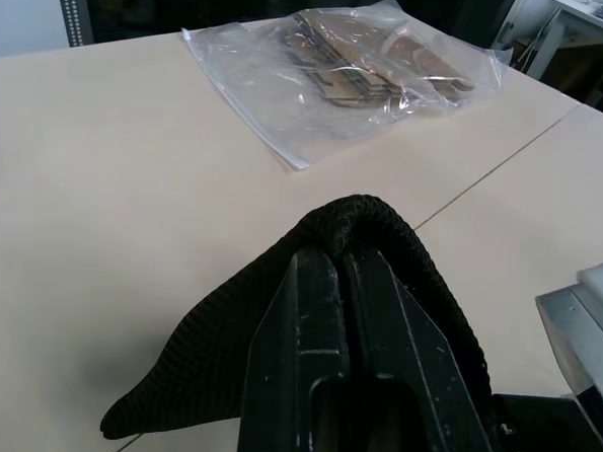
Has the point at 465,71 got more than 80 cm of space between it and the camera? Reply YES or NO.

NO.

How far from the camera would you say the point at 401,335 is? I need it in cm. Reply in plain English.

The point at 401,335 appears at a camera distance of 6.2 cm.

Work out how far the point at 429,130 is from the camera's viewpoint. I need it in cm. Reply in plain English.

Along the camera's viewing axis, the point at 429,130 is 43.9 cm out.

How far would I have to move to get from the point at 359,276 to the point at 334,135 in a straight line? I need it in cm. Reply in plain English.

Measured in 3D, the distance from the point at 359,276 to the point at 334,135 is 33.8 cm.

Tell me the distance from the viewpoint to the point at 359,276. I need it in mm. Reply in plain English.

Relative to the camera, the point at 359,276 sits at a depth of 73 mm.

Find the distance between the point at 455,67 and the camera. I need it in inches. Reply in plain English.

The point at 455,67 is at a depth of 22.3 in.

